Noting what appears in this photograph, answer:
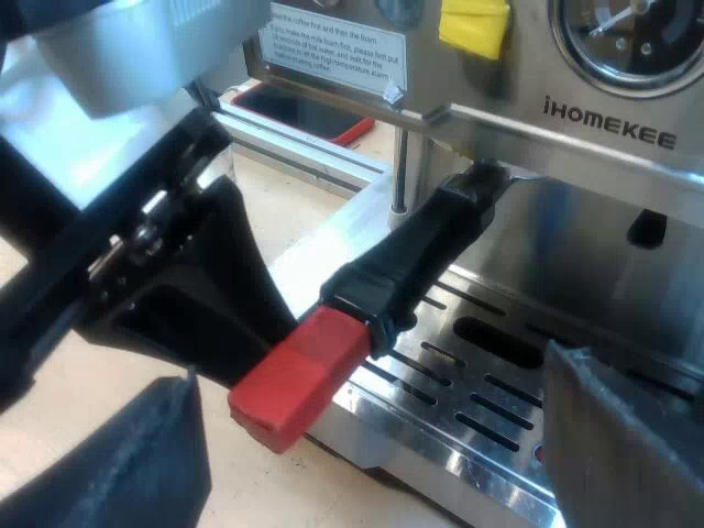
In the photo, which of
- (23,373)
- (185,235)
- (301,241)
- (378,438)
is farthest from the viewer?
(301,241)

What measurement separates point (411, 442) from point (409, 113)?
0.584 ft

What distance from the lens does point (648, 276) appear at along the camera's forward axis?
1.144 feet

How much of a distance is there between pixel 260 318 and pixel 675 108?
0.433ft

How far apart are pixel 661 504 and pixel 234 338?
155 millimetres

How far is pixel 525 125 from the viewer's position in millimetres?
212

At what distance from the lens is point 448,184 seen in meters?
0.276

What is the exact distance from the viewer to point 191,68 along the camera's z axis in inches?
6.28

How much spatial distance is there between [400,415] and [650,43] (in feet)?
0.755

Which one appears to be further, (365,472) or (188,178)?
(365,472)

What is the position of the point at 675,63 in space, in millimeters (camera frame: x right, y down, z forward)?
(80, -55, 174)

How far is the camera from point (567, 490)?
0.350 feet

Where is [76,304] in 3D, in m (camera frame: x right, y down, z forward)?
(-0.071, 0.007, 0.168)

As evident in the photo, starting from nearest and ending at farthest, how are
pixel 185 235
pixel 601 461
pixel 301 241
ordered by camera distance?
pixel 601 461, pixel 185 235, pixel 301 241

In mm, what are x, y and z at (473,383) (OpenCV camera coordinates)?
(60, 58, 364)

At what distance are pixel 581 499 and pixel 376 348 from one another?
5.13 inches

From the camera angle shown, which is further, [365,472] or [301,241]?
[301,241]

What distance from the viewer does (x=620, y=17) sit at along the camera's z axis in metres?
0.175

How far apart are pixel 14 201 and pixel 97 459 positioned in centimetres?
12.0

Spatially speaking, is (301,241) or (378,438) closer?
(378,438)

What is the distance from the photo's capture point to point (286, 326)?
21.9cm

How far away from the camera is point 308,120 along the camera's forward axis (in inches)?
25.76

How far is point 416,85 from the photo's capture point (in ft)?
0.752
